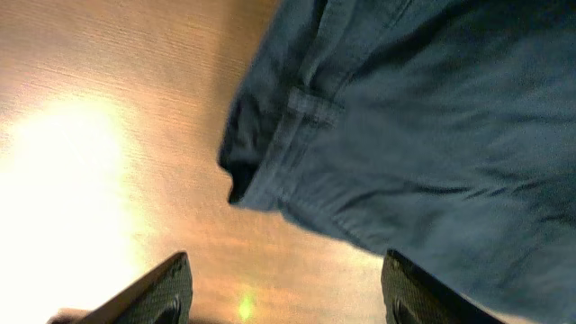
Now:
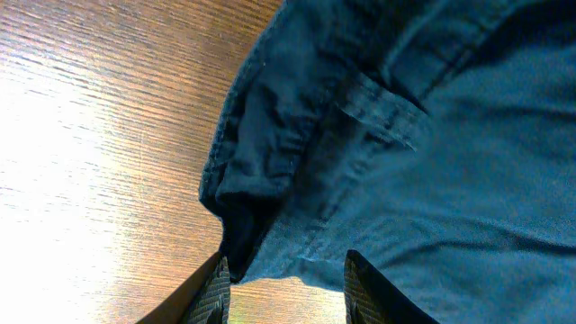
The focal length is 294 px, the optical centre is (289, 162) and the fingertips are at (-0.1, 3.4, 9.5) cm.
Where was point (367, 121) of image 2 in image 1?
[301, 110]
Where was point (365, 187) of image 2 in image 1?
[313, 151]
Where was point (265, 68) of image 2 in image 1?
[250, 87]
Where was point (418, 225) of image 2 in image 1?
[354, 179]
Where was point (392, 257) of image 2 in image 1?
[344, 204]
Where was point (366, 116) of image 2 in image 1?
[299, 108]
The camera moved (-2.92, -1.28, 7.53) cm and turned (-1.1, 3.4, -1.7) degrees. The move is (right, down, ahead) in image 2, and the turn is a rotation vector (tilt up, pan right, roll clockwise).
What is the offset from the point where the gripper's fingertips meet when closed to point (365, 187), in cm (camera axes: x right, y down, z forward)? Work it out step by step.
In image 1: (313, 151)
Lens distortion: small
Without the rotation = (313, 151) rotated by (1.1, -3.4, 1.7) degrees = (296, 146)
Disparity in x = 296 - 365 = -69 px
Pixels from centre = 296 - 289 = 7 px
Depth = (focal length * move right - pixels from centre * move ahead) / disparity = (294 * (-2.92) - 7 * 7.53) / (-69) = (-858.48 - 52.71) / (-69) = -911.19 / (-69) = 13.2 cm
Right of the camera = (x - centre x) * depth / focal length = (365 - 289) * 13.2 / 294 = 3.4 cm
Down from the camera = (y - centre y) * depth / focal length = (187 - 162) * 13.2 / 294 = 1.1 cm
Offset = (right, down, depth) - fingertips = (3.4, 1.1, 13.2) - (-0.1, 3.4, 9.5) = (3.5, -2.3, 3.7) cm
If I closed now, would that point be between the fingertips? no
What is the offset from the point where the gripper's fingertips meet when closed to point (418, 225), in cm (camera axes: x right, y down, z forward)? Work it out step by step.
In image 1: (354, 179)
Lens distortion: small
Without the rotation = (354, 179) rotated by (1.1, -3.4, 1.7) degrees = (335, 175)
Disparity in x = 335 - 418 = -83 px
Pixels from centre = 335 - 289 = 46 px
Depth = (focal length * move right - pixels from centre * move ahead) / disparity = (294 * (-2.92) - 46 * 7.53) / (-83) = (-858.48 - 346.38) / (-83) = -1204.86 / (-83) = 14.5 cm
Right of the camera = (x - centre x) * depth / focal length = (418 - 289) * 14.5 / 294 = 6.4 cm
Down from the camera = (y - centre y) * depth / focal length = (225 - 162) * 14.5 / 294 = 3.1 cm
Offset = (right, down, depth) - fingertips = (6.4, 3.1, 14.5) - (-0.1, 3.4, 9.5) = (6.5, -0.3, 5.0) cm
If I closed now, would that point be between the fingertips? no
